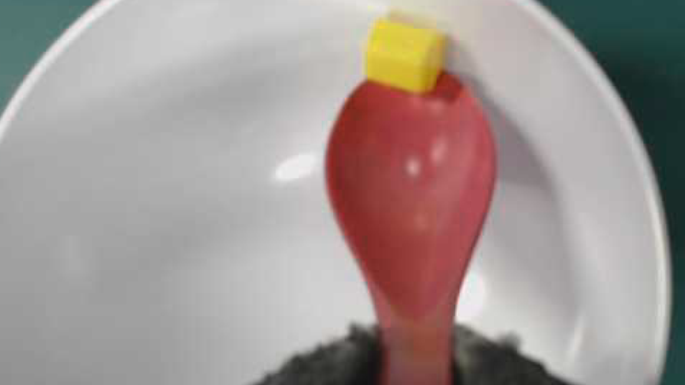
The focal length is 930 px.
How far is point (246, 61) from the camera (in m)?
0.22
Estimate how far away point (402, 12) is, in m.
0.21
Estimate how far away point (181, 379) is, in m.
0.24
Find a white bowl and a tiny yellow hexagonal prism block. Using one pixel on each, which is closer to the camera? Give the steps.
White bowl: pixel (150, 289), depth ≈ 23.7 cm
Tiny yellow hexagonal prism block: pixel (405, 53), depth ≈ 19.2 cm
Comparison: 19.2 < 23.7
Closer to the camera: tiny yellow hexagonal prism block
